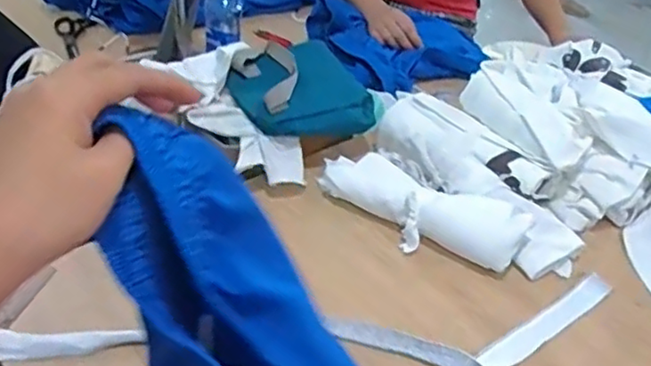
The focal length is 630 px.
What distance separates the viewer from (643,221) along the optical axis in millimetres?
843

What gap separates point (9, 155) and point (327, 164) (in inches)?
22.79

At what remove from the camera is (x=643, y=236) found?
0.83 meters

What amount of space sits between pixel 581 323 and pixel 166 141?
0.58 meters

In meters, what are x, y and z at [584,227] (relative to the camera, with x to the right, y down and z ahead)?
(0.345, 0.059, 0.833)

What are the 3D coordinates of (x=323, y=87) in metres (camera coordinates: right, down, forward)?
(-0.002, -0.134, 0.876)

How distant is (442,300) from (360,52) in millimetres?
570

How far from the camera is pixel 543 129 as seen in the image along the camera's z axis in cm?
83.2

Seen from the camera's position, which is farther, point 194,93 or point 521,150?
point 521,150

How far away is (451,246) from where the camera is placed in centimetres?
77.1

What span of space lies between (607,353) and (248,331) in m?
0.50

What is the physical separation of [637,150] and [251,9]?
0.90m

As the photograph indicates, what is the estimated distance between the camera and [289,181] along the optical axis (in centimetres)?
85.4

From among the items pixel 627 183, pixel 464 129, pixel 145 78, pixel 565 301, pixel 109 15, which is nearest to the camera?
pixel 145 78

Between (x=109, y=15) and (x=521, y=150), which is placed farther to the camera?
(x=109, y=15)

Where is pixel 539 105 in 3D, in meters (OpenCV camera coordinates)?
(0.296, -0.107, 0.865)

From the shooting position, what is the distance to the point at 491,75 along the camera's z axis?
919 mm

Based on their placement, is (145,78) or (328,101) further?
(328,101)

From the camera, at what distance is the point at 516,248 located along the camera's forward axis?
2.488 ft

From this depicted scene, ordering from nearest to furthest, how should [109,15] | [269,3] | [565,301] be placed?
1. [565,301]
2. [109,15]
3. [269,3]

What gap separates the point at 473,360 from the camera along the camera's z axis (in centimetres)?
65.9

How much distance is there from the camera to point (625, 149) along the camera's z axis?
846 mm

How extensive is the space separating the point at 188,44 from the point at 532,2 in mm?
708
